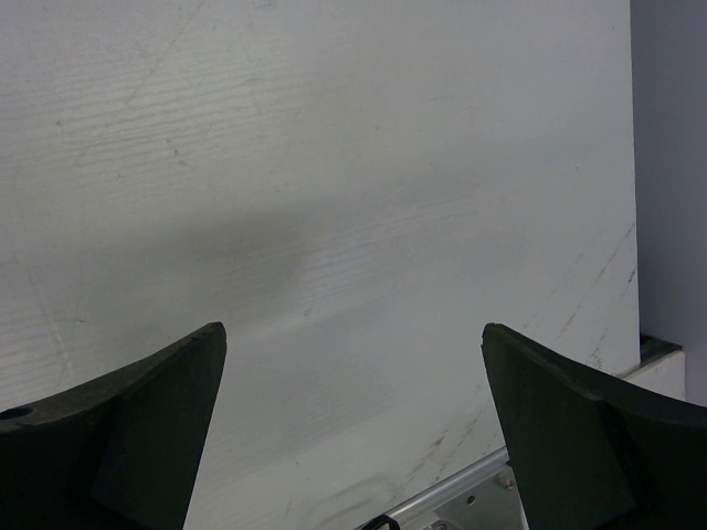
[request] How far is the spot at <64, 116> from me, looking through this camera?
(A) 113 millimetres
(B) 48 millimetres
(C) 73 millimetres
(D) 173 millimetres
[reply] D
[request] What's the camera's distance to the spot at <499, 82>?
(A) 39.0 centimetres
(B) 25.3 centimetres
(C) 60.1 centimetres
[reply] B
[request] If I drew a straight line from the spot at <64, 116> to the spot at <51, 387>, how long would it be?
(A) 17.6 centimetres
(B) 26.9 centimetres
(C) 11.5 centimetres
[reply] C
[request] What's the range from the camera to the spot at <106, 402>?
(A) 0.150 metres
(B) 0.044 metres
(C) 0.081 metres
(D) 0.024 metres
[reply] C
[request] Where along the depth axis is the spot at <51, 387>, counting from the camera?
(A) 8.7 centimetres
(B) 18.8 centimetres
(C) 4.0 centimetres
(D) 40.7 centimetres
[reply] B
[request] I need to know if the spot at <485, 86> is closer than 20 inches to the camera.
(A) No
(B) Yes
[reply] B
